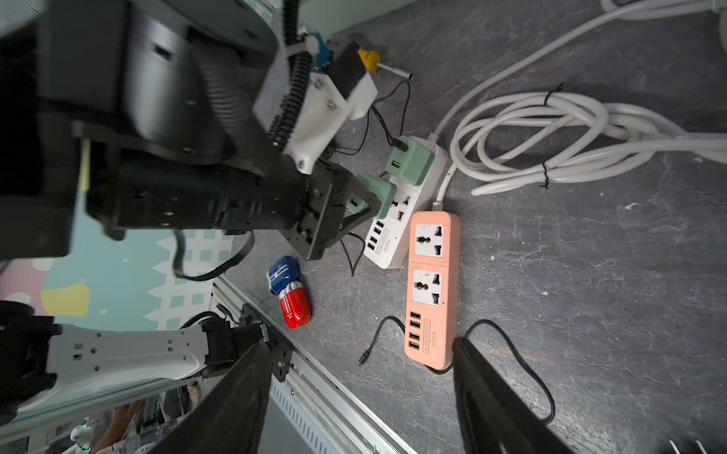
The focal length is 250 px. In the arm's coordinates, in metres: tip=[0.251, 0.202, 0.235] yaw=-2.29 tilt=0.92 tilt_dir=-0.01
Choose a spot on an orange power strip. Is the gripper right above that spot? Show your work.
Orange power strip: at (431, 287)
Spot straight below the gripper: (359, 364)
Gap right in the image ≈ -0.060 m, after correcting for the viewing angle (in raw pixels, the point is right of the landing spot)
Gap up in the image ≈ 0.015 m
Image right, in the arm's axes = (cos(yaw), sin(yaw)) = (cos(-2.29), sin(-2.29)) = (-0.659, -0.752)
Image up, in the arm's axes = (-sin(yaw), cos(yaw)) = (0.752, -0.659)
Move = gap right · image right + gap up · image up = -0.060 · (-0.659, -0.752) + 0.015 · (0.752, -0.659) = (0.051, 0.035) m
Goal = tip + move = (0.251, 0.202) + (0.051, 0.035) = (0.302, 0.237) m
Length of the move = √(0.051² + 0.035²) = 0.062 m
Lined up (within 0.02 m)? 0.062 ≥ 0.02, so no
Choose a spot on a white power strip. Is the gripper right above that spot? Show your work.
White power strip: at (397, 235)
Spot straight below the gripper: (359, 364)
Gap right in the image ≈ -0.102 m, after correcting for the viewing angle (in raw pixels, the point is right of the landing spot)
Gap up in the image ≈ 0.073 m
Image right, in the arm's axes = (cos(yaw), sin(yaw)) = (cos(-2.29), sin(-2.29)) = (-0.659, -0.752)
Image up, in the arm's axes = (-sin(yaw), cos(yaw)) = (0.752, -0.659)
Move = gap right · image right + gap up · image up = -0.102 · (-0.659, -0.752) + 0.073 · (0.752, -0.659) = (0.122, 0.029) m
Goal = tip + move = (0.251, 0.202) + (0.122, 0.029) = (0.373, 0.231) m
Length of the move = √(0.122² + 0.029²) = 0.125 m
Lined up (within 0.02 m)? 0.125 ≥ 0.02, so no
